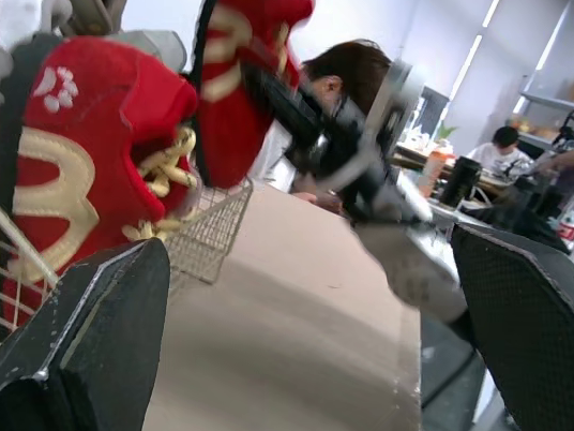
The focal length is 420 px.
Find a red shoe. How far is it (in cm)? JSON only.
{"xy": [106, 107], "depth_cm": 15.4}
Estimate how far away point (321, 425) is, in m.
0.28
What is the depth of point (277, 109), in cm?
29.7
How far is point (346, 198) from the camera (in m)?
0.35
